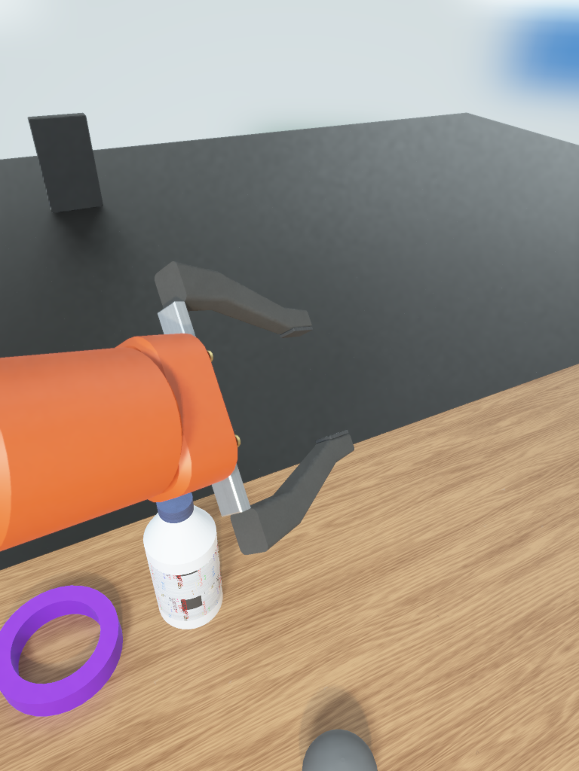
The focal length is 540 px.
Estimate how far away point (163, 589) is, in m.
0.49
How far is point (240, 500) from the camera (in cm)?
20.8
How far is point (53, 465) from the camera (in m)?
0.14
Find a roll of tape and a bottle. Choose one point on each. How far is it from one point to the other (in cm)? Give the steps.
Roll of tape: pixel (79, 681), depth ≈ 45.8 cm
Bottle: pixel (184, 562), depth ≈ 45.8 cm
Gap in the image plane ≈ 13.4 cm
Depth gap = 45.8 − 45.8 = 0.0 cm
Total distance = √(gap in the image plane² + depth gap²) = √(13.4² + 0.0²) = 13.4 cm
